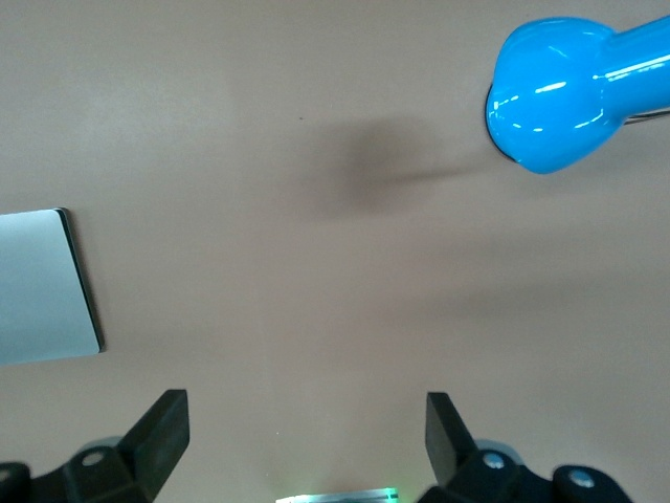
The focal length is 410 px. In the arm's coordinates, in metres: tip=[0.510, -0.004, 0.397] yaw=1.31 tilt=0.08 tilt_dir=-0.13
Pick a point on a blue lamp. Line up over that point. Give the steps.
Blue lamp: pixel (571, 78)
Where the gripper would land: (323, 239)
Gap right in the image ≈ 0.172 m
Gap up in the image ≈ 0.151 m
Image right, in the arm's axes = (cos(yaw), sin(yaw)) = (cos(1.31), sin(1.31)) = (0.258, 0.966)
Image up, in the arm's axes = (-sin(yaw), cos(yaw)) = (-0.966, 0.258)
Move = gap right · image right + gap up · image up = 0.172 · (0.258, 0.966) + 0.151 · (-0.966, 0.258) = (-0.101, 0.205) m
Target = tip + move = (0.510, -0.004) + (-0.101, 0.205) = (0.409, 0.201) m
Length of the move = √((-0.101)² + 0.205²) = 0.229 m
Lined up before the move (within 0.02 m)? 0.229 ≥ 0.02, so no
